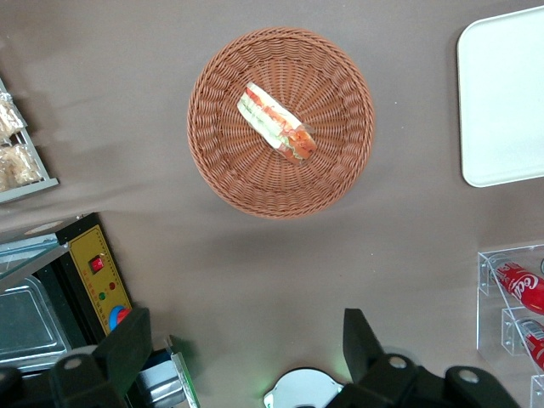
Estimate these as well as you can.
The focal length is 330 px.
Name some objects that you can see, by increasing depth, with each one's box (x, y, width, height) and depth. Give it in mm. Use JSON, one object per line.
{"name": "wrapped sandwich", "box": [237, 82, 79, 82], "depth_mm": 449}
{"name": "white tray", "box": [457, 6, 87, 181], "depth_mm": 518}
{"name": "red soda bottle", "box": [488, 254, 56, 60], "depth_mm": 526}
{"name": "round wicker basket", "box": [188, 27, 186, 191], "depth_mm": 530}
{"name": "plastic-wrapped bread", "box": [0, 159, 10, 33], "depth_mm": 573}
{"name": "gray metal rack", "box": [0, 79, 59, 124], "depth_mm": 576}
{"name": "plastic-wrapped bread", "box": [0, 144, 42, 42], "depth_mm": 578}
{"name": "clear acrylic rack", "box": [477, 245, 67, 163], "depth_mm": 668}

